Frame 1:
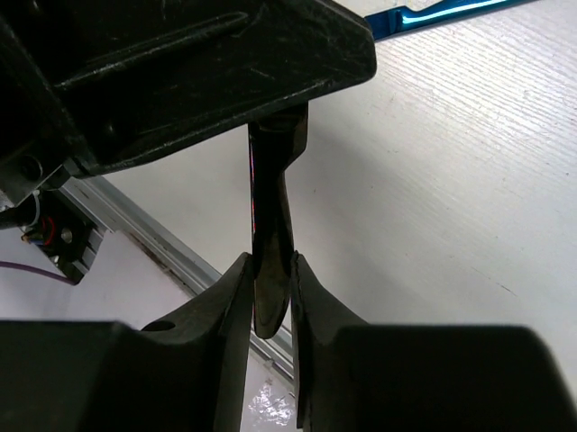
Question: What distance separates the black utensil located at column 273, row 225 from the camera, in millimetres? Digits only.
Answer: 134

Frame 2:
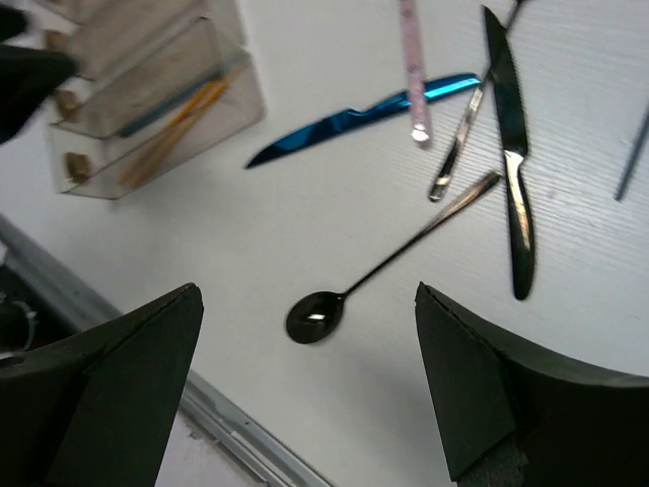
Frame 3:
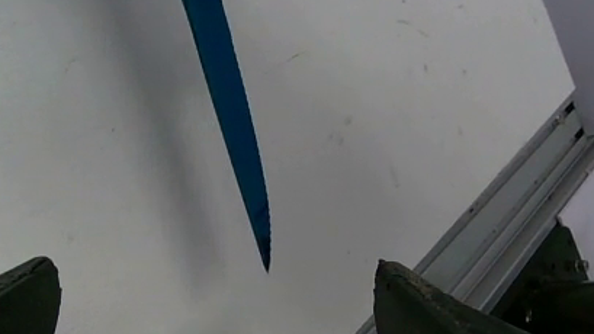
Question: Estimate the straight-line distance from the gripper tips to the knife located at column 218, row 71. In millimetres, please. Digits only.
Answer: 85

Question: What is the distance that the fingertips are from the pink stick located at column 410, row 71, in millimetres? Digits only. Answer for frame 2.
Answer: 231

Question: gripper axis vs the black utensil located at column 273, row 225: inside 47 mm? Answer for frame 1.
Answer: Yes

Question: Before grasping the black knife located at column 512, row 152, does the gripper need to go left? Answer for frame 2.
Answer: No

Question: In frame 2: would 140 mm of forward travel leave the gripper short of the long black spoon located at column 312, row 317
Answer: No

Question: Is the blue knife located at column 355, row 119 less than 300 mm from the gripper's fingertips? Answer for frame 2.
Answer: Yes

